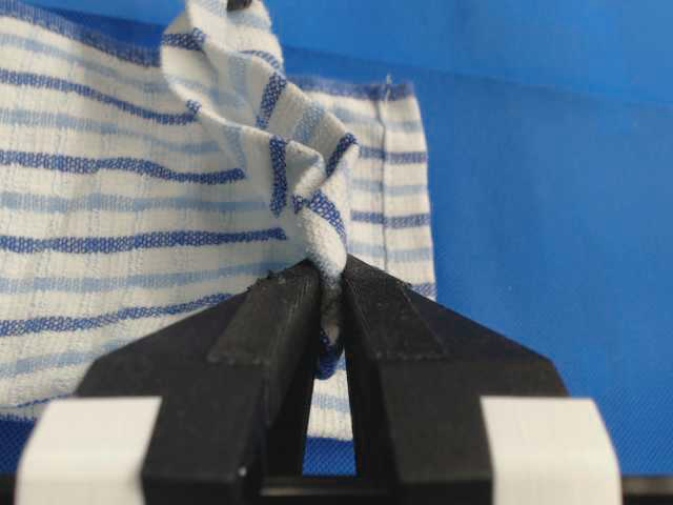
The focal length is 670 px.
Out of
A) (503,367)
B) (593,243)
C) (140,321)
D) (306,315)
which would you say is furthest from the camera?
(593,243)

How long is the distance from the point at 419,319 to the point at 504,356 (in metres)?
0.021

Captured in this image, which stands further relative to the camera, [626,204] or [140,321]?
[626,204]

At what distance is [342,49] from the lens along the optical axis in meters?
0.270

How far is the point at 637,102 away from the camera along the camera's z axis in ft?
0.947

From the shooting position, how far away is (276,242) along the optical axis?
0.704 ft

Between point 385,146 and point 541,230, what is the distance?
67 mm

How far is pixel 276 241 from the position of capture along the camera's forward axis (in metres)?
0.215

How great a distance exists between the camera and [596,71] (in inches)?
11.48

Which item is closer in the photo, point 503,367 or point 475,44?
point 503,367

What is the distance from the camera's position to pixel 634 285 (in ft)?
0.820

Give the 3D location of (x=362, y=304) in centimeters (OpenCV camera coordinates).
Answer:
(0.7, 1.0, 11.9)

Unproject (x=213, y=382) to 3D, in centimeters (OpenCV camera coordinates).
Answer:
(-1.4, 1.7, 8.5)

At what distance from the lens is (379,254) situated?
23.2 cm

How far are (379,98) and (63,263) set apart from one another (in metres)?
0.130

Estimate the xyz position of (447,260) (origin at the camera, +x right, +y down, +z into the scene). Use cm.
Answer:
(4.4, 0.4, 24.0)

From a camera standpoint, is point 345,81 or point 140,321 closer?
point 140,321

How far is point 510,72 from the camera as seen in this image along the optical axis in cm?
28.2

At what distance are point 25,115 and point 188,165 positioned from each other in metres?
0.057

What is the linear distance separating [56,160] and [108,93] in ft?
0.104

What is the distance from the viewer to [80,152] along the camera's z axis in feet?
0.739

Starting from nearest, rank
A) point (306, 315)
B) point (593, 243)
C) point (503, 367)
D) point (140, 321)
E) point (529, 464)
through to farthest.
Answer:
1. point (529, 464)
2. point (503, 367)
3. point (306, 315)
4. point (140, 321)
5. point (593, 243)

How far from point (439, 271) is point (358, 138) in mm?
57
